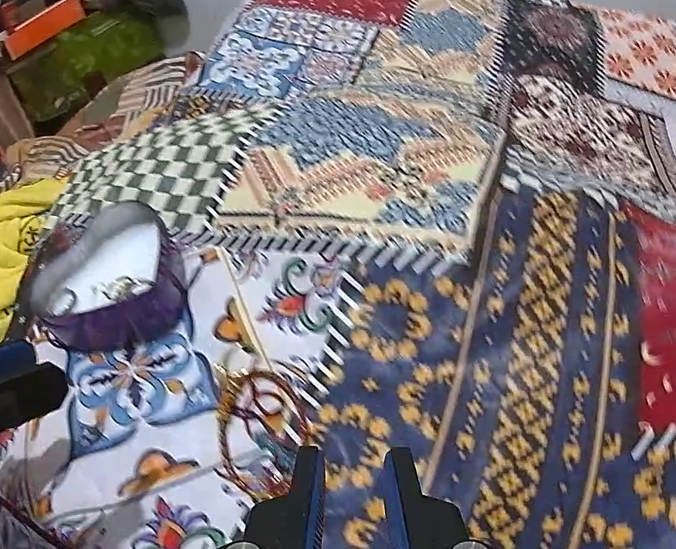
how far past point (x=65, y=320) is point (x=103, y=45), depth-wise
roughly 114.5 cm

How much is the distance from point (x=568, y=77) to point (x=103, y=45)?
roughly 150.6 cm

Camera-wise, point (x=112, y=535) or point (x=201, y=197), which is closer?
point (x=112, y=535)

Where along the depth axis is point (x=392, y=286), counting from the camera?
roughly 24.7 cm

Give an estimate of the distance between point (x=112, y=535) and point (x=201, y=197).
roughly 23.2 cm

